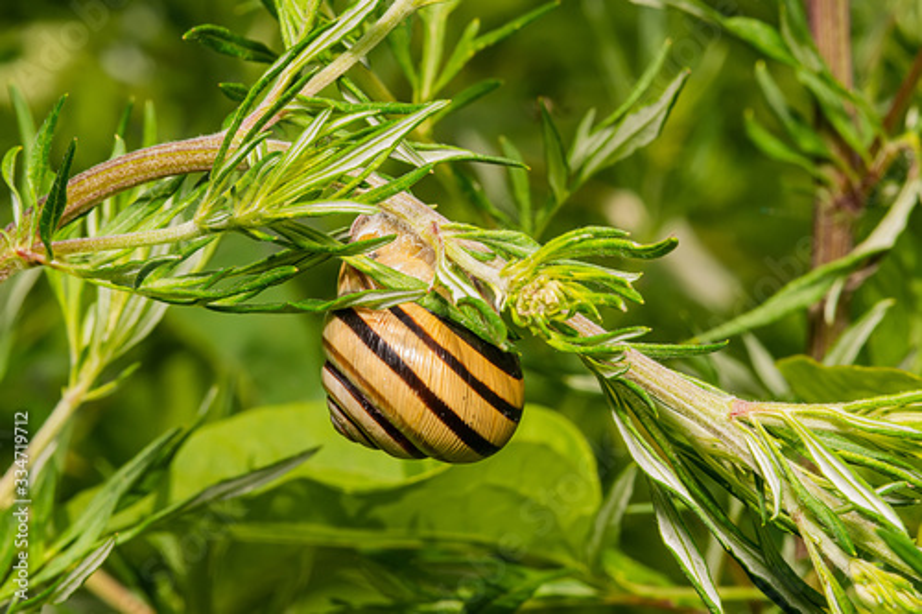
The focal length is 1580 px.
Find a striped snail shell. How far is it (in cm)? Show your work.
Pixel: (415, 369)
Edge pixels: (343, 266), (478, 460)
Size in the image = √((478 − 343)² + (460 − 266)²) = 236 px
Physical size ≈ 2.3 cm
Depth = focal length × physical size ÷ size in the image = 1580 × 2.3 ÷ 236 = 15.4 cm
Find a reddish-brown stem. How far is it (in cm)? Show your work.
Pixel: (139, 172)
Edge pixels: (67, 198), (222, 139)
Size in the image = √((222 − 67)² + (198 − 139)²) = 166 px
Physical size ≈ 1.5 cm
Depth = focal length × physical size ÷ size in the image = 1580 × 1.5 ÷ 166 = 14.3 cm
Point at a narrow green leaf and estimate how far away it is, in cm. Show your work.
Pixel: (718, 522)
Edge pixels: (600, 380), (819, 613)
Size in the image = √((819 − 600)² + (613 − 380)²) = 320 px
Physical size ≈ 3.1 cm
Depth = focal length × physical size ÷ size in the image = 1580 × 3.1 ÷ 320 = 15.3 cm
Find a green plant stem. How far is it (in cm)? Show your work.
Pixel: (130, 240)
Edge pixels: (35, 249), (209, 231)
Size in the image = √((209 − 35)² + (249 − 231)²) = 175 px
Physical size ≈ 1.6 cm
Depth = focal length × physical size ÷ size in the image = 1580 × 1.6 ÷ 175 = 14.4 cm
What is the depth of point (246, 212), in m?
0.142
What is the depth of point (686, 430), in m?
0.149
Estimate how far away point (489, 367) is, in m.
0.155
